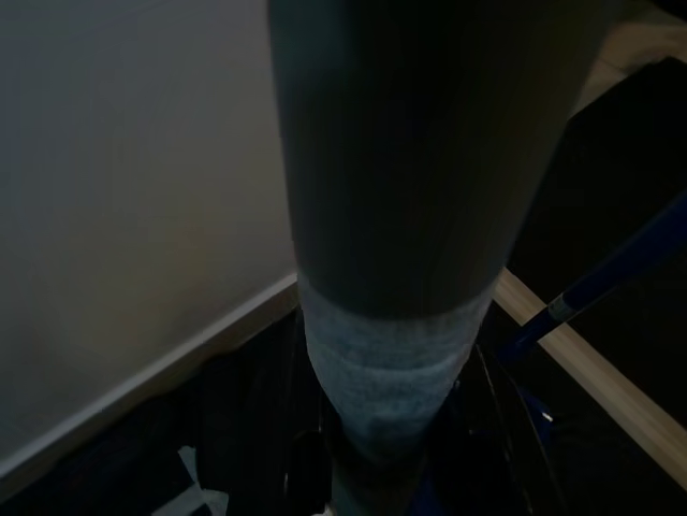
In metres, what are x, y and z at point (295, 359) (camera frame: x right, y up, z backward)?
(-0.008, -0.017, -0.071)

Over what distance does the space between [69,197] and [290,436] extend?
1.244ft

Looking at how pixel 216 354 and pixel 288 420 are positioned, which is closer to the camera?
pixel 288 420

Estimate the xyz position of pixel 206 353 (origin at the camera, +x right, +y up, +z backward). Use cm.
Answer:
(-21.8, -15.0, -68.3)

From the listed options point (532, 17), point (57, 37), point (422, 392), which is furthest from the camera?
point (57, 37)

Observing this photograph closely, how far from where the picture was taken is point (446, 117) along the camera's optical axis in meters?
0.039

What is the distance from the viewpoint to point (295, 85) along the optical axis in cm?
4.2

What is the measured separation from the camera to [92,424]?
614 mm

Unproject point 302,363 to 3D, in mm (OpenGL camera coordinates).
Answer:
(-7, -17, -70)

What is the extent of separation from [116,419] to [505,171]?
2.431 feet

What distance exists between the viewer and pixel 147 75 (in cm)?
33.3

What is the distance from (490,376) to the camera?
7.3 cm

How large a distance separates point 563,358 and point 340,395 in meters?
0.802

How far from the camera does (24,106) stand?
0.967ft

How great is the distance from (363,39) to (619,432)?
32.96 inches

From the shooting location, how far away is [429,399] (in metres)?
0.063

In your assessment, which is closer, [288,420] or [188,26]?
[288,420]

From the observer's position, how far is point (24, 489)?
606mm

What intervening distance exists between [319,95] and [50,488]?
2.544ft

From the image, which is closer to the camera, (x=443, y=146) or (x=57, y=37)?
(x=443, y=146)

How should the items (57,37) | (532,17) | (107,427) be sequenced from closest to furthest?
(532,17), (57,37), (107,427)

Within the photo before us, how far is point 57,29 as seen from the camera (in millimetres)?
278

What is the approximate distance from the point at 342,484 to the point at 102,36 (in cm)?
33.3
